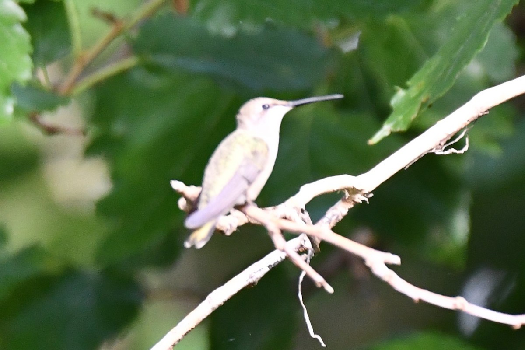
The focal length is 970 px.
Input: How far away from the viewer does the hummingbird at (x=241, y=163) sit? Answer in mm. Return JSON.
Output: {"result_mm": 325}
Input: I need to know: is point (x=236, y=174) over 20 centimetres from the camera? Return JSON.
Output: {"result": true}
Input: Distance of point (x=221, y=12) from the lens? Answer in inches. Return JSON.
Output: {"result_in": 16.3}
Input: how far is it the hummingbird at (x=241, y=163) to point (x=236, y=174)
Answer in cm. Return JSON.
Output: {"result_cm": 0.6}
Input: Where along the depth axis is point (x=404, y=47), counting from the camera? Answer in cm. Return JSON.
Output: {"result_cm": 48.7}
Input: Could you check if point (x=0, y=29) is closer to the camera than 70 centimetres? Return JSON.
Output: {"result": true}
